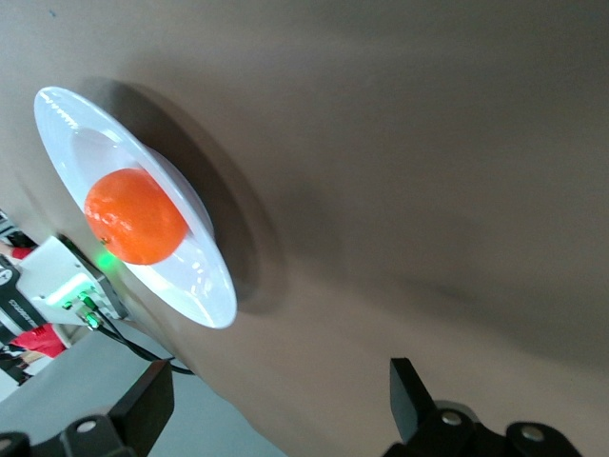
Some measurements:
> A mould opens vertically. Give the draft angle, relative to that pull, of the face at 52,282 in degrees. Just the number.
10
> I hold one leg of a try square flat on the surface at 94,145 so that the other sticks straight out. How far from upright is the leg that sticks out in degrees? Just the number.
22
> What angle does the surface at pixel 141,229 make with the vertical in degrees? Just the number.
34
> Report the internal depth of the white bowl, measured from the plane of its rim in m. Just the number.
0.02
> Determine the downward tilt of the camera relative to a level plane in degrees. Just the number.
35
